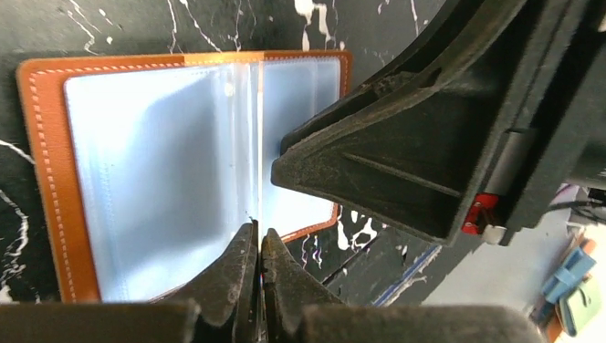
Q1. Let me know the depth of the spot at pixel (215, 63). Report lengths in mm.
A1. 163 mm.

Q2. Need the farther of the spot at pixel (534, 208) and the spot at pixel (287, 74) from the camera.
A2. The spot at pixel (287, 74).

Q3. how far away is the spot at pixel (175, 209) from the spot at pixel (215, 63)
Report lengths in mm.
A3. 64 mm.

